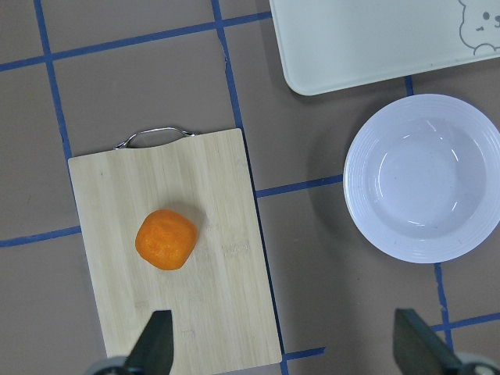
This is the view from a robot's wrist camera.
<question>Next, the distance between the orange at (167, 236) and the round plate at (423, 168). Use millimetres. No need to be exact. Number only.</question>
<answer>356</answer>
<question>Is the orange at (167, 236)'s width under 200 mm?</question>
<answer>yes</answer>
